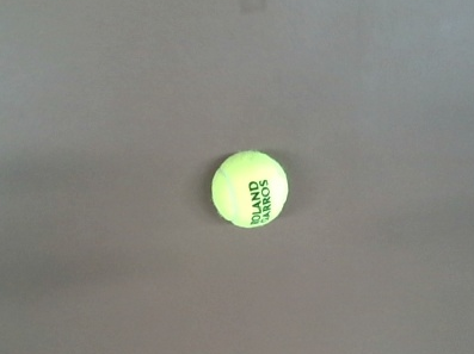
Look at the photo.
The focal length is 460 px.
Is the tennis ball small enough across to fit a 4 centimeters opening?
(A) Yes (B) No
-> B
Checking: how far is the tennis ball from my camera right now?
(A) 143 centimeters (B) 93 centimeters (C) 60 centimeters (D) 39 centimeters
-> D
